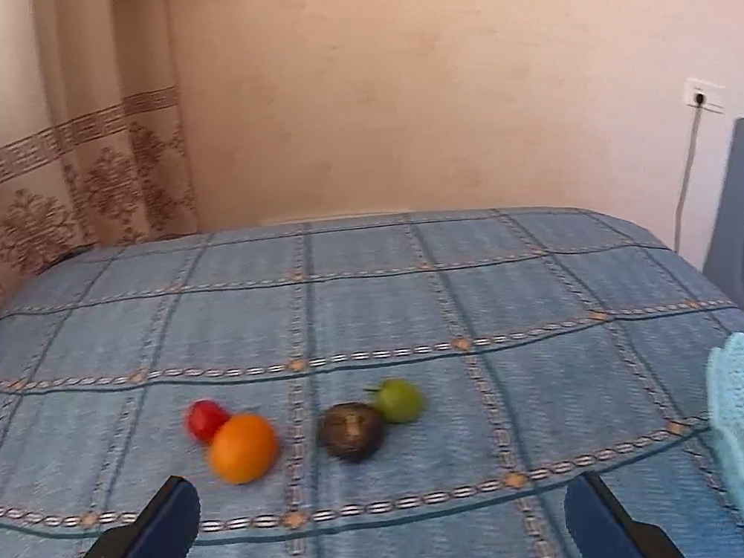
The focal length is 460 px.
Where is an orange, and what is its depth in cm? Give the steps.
Position in the image: (244, 449)
Edges: (221, 426), (266, 471)
Span in pixels = √((266 - 221)² + (471 - 426)²) = 64 px
Physical span ≈ 3.6 cm
Depth = focal length × physical span / span in pixels = 460 × 3.6 / 64 = 25.9 cm
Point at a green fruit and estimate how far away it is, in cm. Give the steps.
Position in the image: (396, 398)
Edges: (387, 380), (410, 421)
Span in pixels = √((410 - 387)² + (421 - 380)²) = 47 px
Physical span ≈ 2.9 cm
Depth = focal length × physical span / span in pixels = 460 × 2.9 / 47 = 28.4 cm
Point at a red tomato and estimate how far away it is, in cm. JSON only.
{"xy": [206, 415], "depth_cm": 26.4}
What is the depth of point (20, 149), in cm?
42.4
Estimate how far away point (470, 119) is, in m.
1.065
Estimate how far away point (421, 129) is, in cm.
107.3
